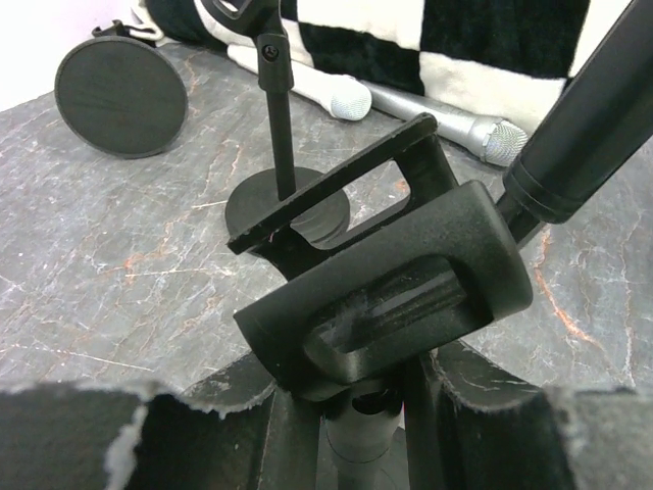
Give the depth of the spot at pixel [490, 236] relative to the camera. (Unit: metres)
About 0.066 metres.

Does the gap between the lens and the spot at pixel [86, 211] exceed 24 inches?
no

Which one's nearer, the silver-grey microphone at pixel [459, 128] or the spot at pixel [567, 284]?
The nearer one is the spot at pixel [567, 284].

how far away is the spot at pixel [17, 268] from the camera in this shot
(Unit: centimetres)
Approximately 37.2 centimetres.

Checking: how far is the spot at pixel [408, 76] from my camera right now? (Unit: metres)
The spot at pixel [408, 76] sits about 0.481 metres away.

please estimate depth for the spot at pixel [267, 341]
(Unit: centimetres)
The camera is 7.8 centimetres from the spot at pixel [267, 341].

